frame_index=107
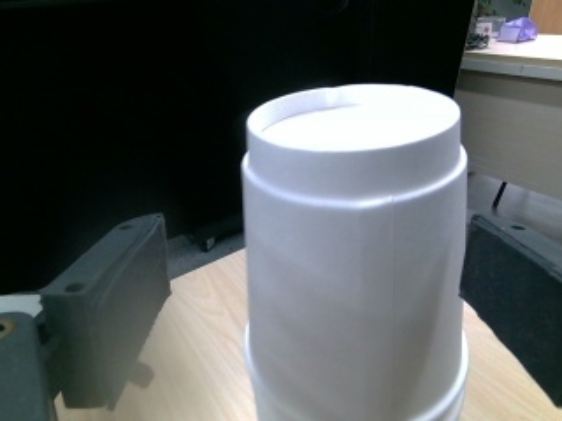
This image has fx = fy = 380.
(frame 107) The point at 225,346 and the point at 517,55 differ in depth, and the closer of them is the point at 225,346.
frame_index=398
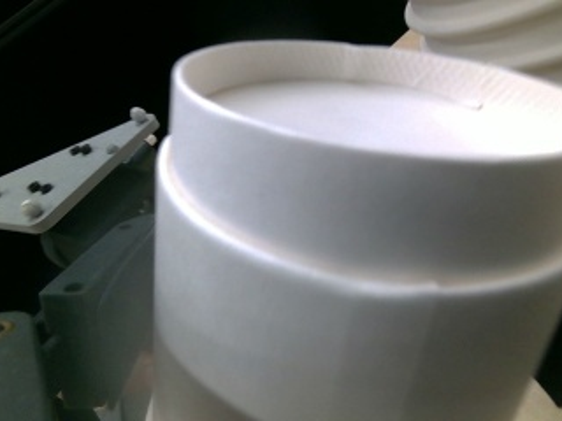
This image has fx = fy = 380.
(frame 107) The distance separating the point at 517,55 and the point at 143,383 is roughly 71in.
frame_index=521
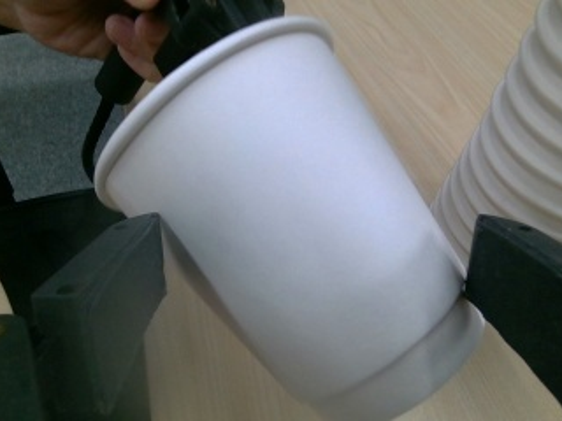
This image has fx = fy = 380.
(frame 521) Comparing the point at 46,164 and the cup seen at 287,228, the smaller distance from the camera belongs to the cup seen at 287,228.
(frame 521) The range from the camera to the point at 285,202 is 4in.
